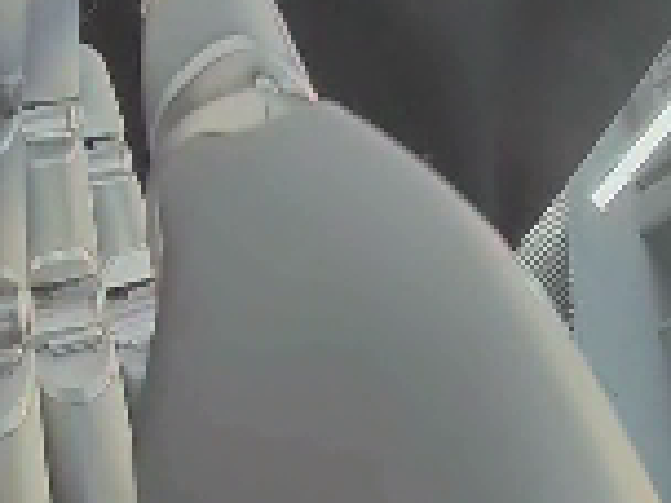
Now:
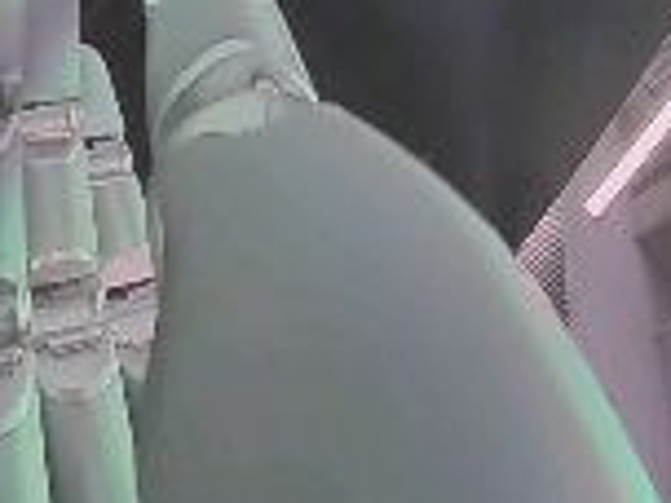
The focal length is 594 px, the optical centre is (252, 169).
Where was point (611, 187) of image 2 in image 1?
[616, 181]
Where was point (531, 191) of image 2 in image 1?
[535, 186]
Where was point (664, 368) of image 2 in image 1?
[667, 363]
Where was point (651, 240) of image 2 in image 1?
[656, 235]
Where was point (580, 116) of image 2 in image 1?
[586, 109]
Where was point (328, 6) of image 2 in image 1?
out of view
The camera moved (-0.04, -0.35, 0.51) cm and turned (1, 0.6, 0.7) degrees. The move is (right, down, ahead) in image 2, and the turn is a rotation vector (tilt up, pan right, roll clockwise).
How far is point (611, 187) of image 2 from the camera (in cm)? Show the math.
Match in image 1: (616, 181)
Lens distortion: too large to triangulate
Depth by eye ≈ 219.6 cm
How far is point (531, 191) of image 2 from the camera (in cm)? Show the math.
Match in image 1: (535, 186)
Lens distortion: too large to triangulate
Depth by eye ≈ 133.1 cm
